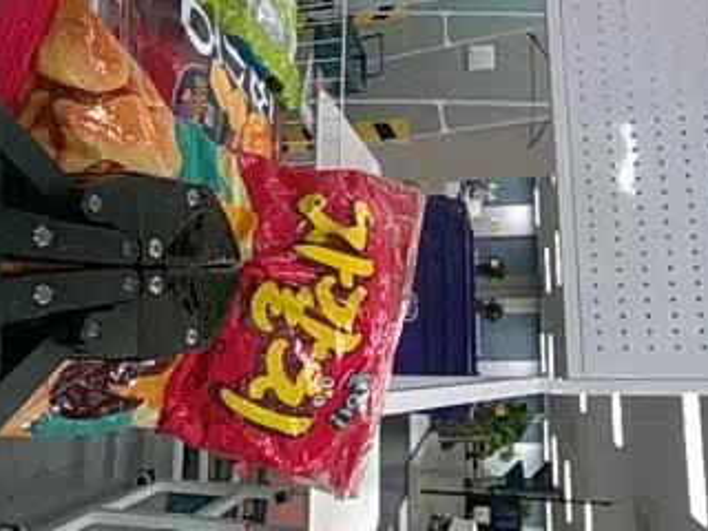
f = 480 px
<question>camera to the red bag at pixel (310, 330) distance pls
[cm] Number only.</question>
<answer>23.6</answer>
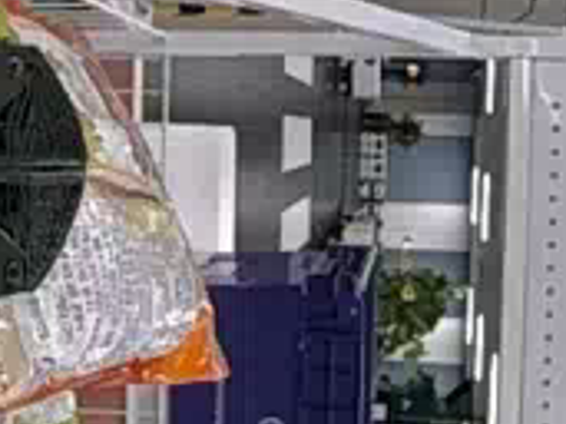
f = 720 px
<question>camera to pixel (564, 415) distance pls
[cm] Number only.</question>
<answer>49.6</answer>
